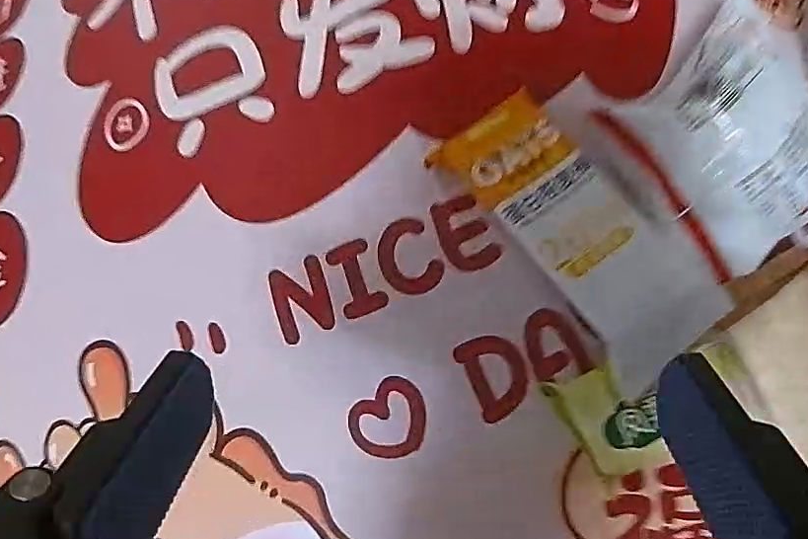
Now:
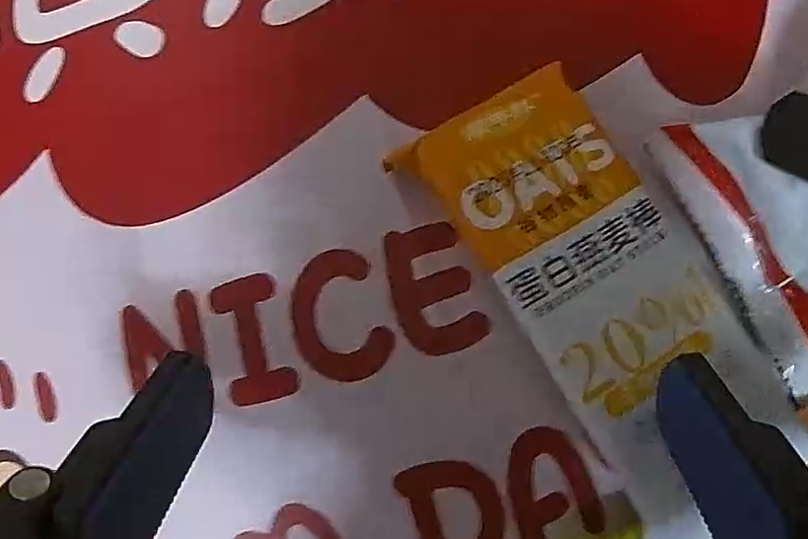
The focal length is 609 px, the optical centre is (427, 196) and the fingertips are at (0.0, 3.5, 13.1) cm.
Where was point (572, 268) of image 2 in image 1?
[546, 204]
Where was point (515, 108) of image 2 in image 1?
[499, 117]
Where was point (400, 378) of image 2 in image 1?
[449, 289]
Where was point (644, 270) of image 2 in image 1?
[589, 200]
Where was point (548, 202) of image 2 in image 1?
[523, 166]
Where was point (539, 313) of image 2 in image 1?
[531, 236]
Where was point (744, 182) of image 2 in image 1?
[649, 145]
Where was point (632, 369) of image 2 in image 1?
[594, 263]
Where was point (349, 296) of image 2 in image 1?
[413, 244]
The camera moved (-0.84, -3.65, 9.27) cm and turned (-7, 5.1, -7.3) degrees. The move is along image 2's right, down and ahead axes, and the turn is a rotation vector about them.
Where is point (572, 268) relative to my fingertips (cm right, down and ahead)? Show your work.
Same point in image 1: (546, 204)
Lens distortion: small
Without the rotation = (546, 204) rotated by (7, -5.1, 7.3) degrees = (494, 141)
Shift in y = 141 - 268 = -127 px
Pixels from centre = 141 - 196 = -55 px
Depth = (focal length * move down - pixels from centre * move ahead) / shift = (609 * (-3.65) - (-55) * 9.27) / (-127) = (-2222.85 - (-509.85)) / (-127) = -1713 / (-127) = 13.5 cm
Right of the camera = (x - centre x) * depth / focal length = (572 - 427) * 13.5 / 609 = 3.2 cm
Down from the camera = (y - centre y) * depth / focal length = (268 - 196) * 13.5 / 609 = 1.6 cm
Offset = (right, down, depth) - fingertips = (3.2, 1.6, 13.5) - (0.0, 3.5, 13.1) = (3.2, -1.9, 0.4) cm
Would the fingertips close on that exact spot? maybe
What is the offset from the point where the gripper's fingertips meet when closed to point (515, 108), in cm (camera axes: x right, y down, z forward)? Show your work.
Same point in image 1: (499, 117)
Lens distortion: small
Without the rotation = (499, 117) rotated by (7, -5.1, 7.3) degrees = (460, 47)
Shift in y = 47 - 108 = -61 px
Pixels from centre = 47 - 196 = -149 px
Depth = (focal length * move down - pixels from centre * move ahead) / shift = (609 * (-3.65) - (-149) * 9.27) / (-61) = (-2222.85 - (-1381.23)) / (-61) = -841.62 / (-61) = 13.8 cm
Right of the camera = (x - centre x) * depth / focal length = (515 - 427) * 13.8 / 609 = 2.0 cm
Down from the camera = (y - centre y) * depth / focal length = (108 - 196) * 13.8 / 609 = -2.0 cm
Offset = (right, down, depth) - fingertips = (2.0, -2.0, 13.8) - (0.0, 3.5, 13.1) = (2.0, -5.5, 0.7) cm
Would the fingertips close on that exact spot? no
